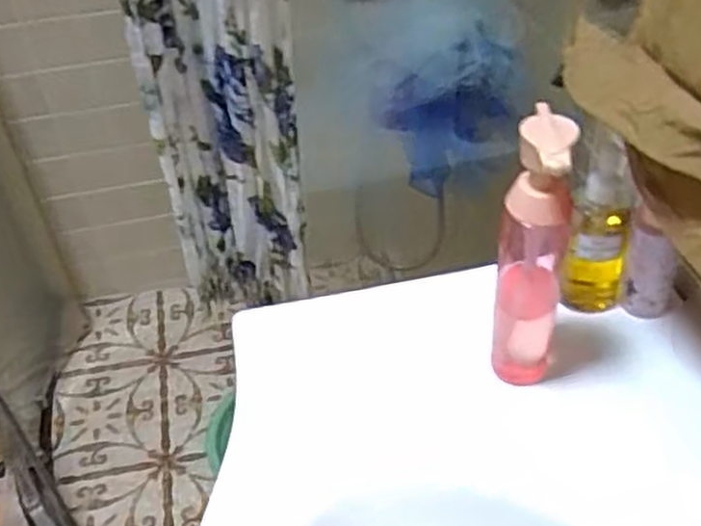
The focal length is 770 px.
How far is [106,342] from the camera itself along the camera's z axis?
6.722 ft

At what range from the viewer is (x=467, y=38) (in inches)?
29.42

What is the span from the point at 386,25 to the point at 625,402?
42.2cm

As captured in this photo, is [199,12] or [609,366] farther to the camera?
[609,366]

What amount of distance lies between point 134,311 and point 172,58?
156.5 centimetres

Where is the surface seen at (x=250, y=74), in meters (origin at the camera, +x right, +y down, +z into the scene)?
(-0.082, -0.155, 0.638)

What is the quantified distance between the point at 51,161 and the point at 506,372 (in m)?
1.540

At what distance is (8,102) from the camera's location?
1.770 meters

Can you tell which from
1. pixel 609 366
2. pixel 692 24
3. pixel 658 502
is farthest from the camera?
pixel 609 366

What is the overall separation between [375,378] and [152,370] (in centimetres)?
136.6

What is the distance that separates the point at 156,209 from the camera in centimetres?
202.6

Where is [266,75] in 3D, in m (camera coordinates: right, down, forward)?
(-0.070, -0.156, 0.643)

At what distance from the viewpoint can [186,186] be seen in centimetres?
68.7

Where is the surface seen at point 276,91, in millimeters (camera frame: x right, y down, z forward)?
(-63, -147, 660)

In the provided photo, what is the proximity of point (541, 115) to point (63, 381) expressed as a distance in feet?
5.407

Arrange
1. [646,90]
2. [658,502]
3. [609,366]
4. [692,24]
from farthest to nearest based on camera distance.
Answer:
[609,366]
[658,502]
[646,90]
[692,24]

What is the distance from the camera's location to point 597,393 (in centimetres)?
66.6

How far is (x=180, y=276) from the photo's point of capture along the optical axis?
218.5cm

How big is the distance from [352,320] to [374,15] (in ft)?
1.012

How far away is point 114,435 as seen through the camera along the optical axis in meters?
1.764

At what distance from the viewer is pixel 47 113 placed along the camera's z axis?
1811 millimetres

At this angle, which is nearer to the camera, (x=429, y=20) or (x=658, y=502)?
(x=658, y=502)
